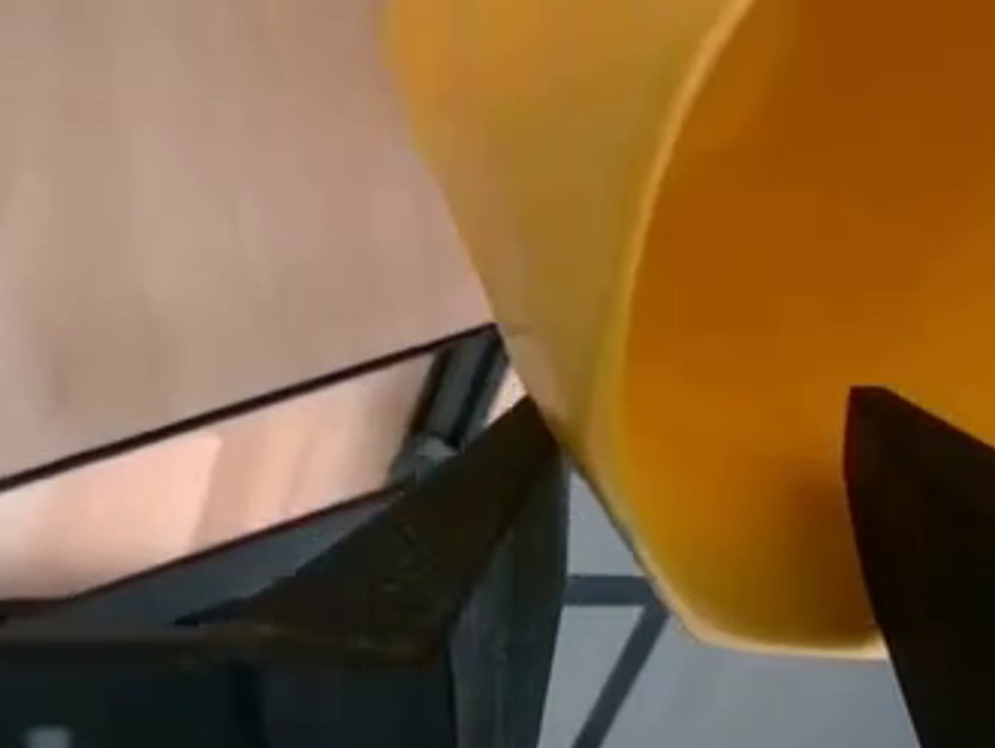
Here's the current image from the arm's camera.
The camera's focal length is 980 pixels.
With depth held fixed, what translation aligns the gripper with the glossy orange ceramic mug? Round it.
3 centimeters to the right, 4 centimeters up

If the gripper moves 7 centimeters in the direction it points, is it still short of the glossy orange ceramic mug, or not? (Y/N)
N

